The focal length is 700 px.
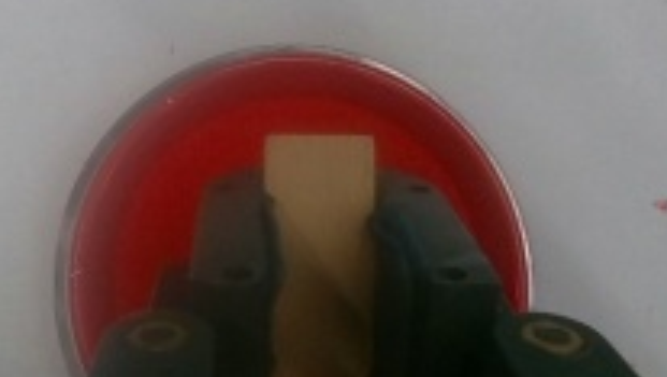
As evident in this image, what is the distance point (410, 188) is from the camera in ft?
0.322

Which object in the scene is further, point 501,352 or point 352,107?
point 352,107

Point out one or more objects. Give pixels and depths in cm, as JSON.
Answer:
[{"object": "small tan block", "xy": [317, 188], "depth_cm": 9.6}]

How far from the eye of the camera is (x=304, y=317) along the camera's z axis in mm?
95

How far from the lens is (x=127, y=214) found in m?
0.110

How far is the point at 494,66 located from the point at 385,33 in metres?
0.023

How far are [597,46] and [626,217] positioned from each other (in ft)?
0.115

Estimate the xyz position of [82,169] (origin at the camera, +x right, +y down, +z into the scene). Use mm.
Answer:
(-45, -3, 122)

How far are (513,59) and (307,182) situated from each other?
0.067 metres

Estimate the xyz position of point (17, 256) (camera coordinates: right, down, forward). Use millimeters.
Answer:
(-55, 12, 117)

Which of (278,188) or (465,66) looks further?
(465,66)

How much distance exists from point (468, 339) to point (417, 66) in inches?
2.89

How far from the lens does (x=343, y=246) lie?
0.314ft

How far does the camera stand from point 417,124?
0.124 metres

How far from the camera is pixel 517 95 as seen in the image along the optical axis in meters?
0.143

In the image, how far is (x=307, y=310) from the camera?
0.311 feet

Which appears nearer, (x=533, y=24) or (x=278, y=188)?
(x=278, y=188)

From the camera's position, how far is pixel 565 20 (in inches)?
5.83
